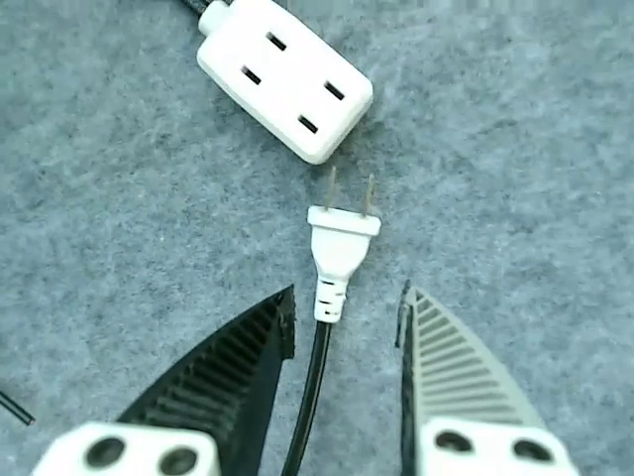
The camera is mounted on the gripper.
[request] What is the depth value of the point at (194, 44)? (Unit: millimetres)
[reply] ~150 mm
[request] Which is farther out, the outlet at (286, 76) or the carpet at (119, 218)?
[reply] The carpet
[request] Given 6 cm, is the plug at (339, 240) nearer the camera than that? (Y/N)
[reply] N
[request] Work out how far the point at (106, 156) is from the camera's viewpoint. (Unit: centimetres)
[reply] ~15.6 cm
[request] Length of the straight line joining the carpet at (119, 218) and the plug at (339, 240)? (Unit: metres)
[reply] ~0.079 m
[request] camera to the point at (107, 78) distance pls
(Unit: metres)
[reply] ~0.153 m
